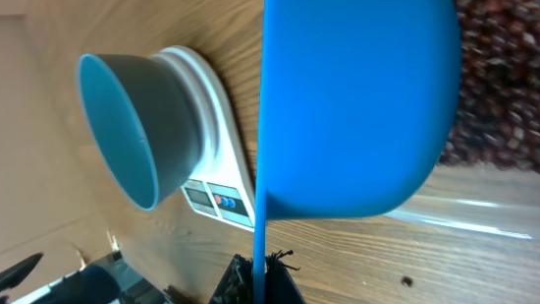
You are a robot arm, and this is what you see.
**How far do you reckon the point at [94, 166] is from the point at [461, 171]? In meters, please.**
0.935 meters

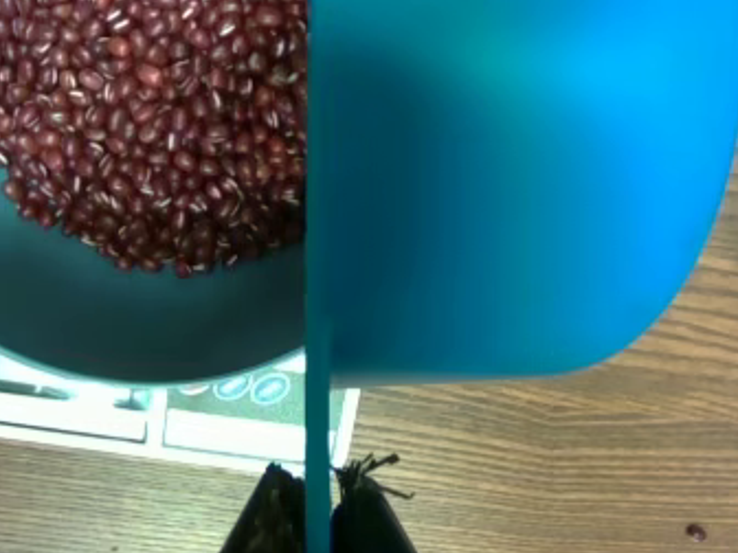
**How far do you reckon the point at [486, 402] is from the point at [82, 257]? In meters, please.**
0.173 meters

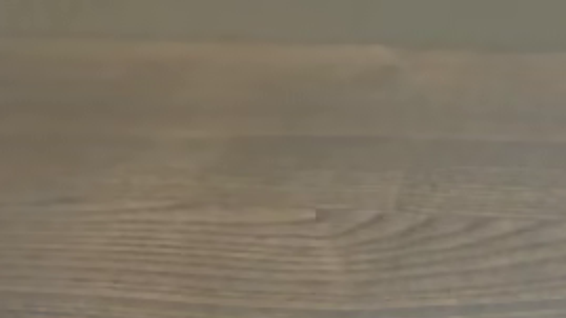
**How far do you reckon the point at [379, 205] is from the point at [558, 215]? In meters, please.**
0.103 meters

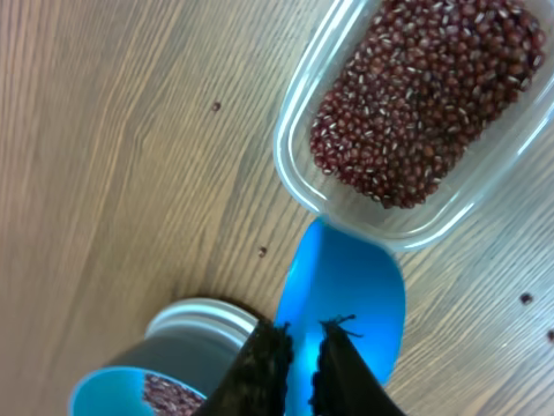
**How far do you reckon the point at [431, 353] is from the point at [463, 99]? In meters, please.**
0.214 meters

